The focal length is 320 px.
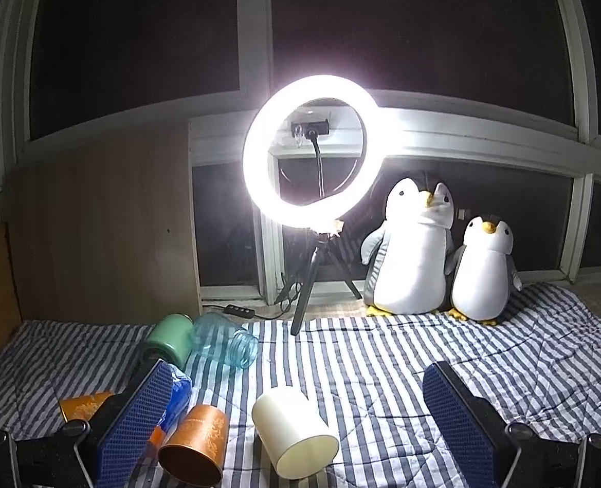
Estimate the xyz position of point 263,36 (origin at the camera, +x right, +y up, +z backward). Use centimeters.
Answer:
(-7.1, 42.2, -53.8)

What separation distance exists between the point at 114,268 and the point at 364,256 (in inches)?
20.93

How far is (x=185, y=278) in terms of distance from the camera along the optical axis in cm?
59.1

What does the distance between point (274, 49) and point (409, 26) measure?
1.029ft

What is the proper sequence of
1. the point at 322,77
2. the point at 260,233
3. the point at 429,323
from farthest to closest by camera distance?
the point at 260,233 > the point at 429,323 > the point at 322,77

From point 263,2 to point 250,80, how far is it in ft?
0.613

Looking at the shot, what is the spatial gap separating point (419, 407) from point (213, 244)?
0.564 metres

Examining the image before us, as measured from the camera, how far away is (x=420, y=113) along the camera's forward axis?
574 mm

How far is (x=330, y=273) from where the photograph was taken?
742 millimetres

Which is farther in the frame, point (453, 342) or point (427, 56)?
point (427, 56)

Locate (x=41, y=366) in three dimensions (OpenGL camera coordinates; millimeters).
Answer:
(-515, -228, -437)

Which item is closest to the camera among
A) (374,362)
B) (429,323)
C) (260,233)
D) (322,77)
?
(322,77)

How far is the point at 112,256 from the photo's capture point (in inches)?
23.02

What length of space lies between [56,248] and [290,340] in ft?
1.898

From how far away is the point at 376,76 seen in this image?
608 mm

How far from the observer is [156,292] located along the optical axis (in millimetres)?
593

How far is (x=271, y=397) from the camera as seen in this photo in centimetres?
33.5

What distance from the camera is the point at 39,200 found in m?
0.569

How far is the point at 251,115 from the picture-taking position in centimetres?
57.8

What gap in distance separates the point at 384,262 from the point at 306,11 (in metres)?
0.578

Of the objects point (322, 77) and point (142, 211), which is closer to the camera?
point (322, 77)

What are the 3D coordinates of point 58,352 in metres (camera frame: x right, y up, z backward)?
(-0.498, -0.211, -0.483)
